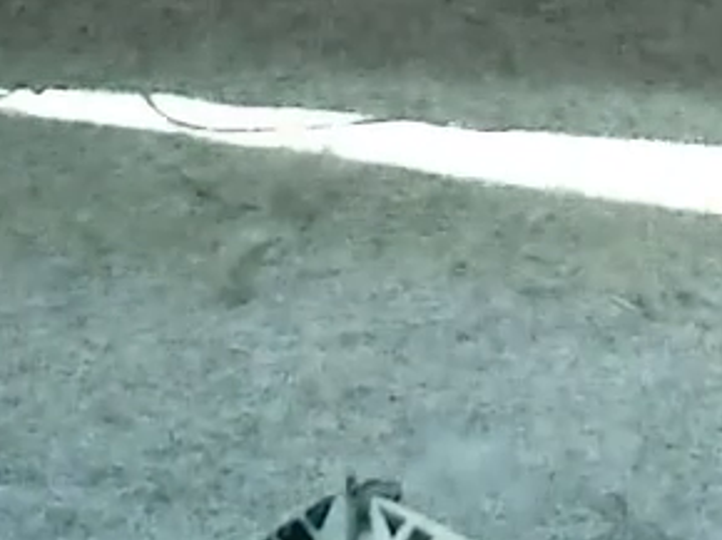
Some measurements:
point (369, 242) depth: 0.34 m
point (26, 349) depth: 0.31 m
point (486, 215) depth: 0.35 m
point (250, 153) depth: 0.37 m
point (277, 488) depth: 0.28 m
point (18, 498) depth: 0.28 m
